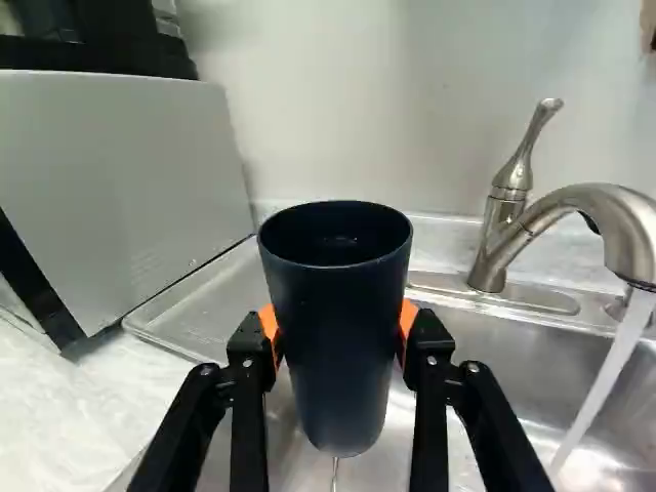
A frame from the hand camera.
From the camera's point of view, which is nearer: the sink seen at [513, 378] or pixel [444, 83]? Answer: sink seen at [513, 378]
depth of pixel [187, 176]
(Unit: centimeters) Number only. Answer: 40.1
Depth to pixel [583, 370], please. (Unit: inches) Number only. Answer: 12.1
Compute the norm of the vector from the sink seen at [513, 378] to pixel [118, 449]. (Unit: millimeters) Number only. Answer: 442
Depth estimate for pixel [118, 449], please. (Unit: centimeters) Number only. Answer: 22.2
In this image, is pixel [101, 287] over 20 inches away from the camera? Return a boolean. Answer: False
